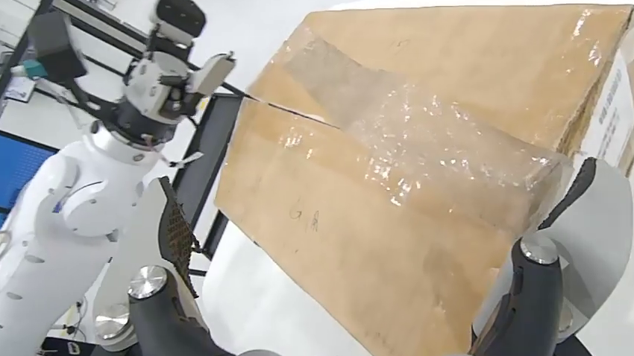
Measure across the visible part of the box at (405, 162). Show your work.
Physical size ≈ 25.8 cm
Opposite edges: (298, 283), (545, 6)
Size in pixels = √((545 − 298)² + (283 − 6)²) = 371 px
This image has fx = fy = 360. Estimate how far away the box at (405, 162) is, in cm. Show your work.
Depth = focal length × physical size / size in pixels = 360 × 25.8 / 371 = 25.0 cm
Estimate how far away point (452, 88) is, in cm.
24.1
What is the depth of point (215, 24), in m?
3.258
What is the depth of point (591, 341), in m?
0.265
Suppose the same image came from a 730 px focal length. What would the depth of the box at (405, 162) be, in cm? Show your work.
Depth = focal length × physical size / size in pixels = 730 × 25.8 / 371 = 50.8 cm
